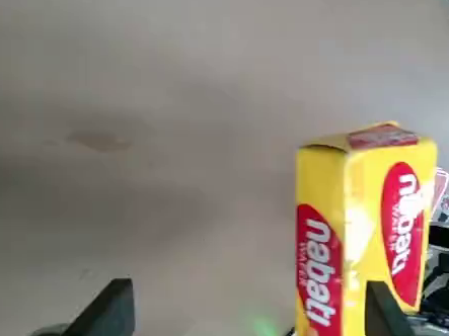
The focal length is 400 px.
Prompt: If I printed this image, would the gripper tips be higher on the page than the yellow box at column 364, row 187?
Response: No.

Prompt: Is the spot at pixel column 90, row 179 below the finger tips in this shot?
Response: No.

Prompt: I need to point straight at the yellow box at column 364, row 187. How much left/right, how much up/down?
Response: I'd say 5.2 centimeters to the right and 3.2 centimeters up.

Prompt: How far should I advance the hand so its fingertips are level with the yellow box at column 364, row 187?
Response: Around 4.0 centimeters forward.

